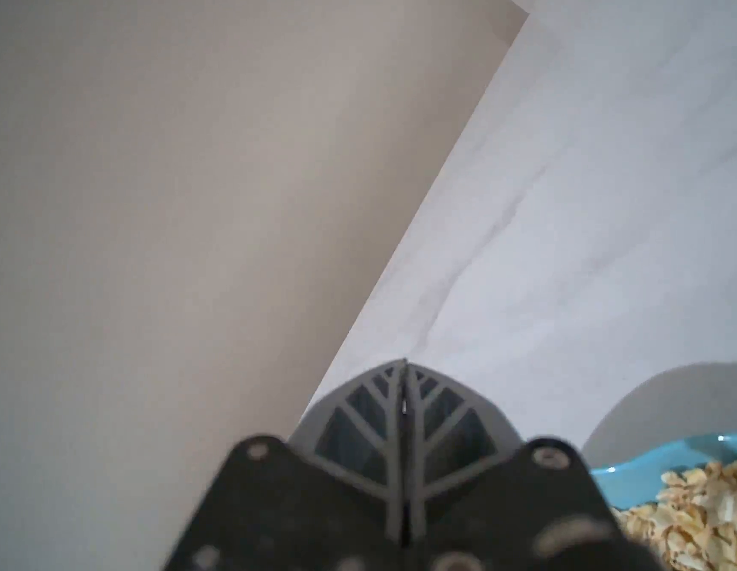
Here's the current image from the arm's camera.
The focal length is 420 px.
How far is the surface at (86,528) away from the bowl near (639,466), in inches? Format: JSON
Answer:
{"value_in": 45.2}
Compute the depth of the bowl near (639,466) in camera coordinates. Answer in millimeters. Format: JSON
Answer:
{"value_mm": 113}
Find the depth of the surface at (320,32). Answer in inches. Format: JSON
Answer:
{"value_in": 32.4}
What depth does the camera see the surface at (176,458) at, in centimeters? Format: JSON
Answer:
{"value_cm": 88.0}
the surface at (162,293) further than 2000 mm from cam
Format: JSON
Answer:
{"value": false}
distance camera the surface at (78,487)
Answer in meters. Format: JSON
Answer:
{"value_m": 0.847}
